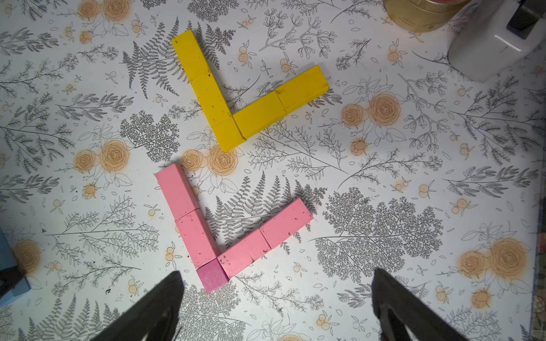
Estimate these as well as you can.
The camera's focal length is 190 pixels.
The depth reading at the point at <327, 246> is 242 mm.
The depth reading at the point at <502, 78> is 242 mm.
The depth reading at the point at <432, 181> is 240 mm.
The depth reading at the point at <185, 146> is 256 mm.
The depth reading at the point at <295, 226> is 230 mm.
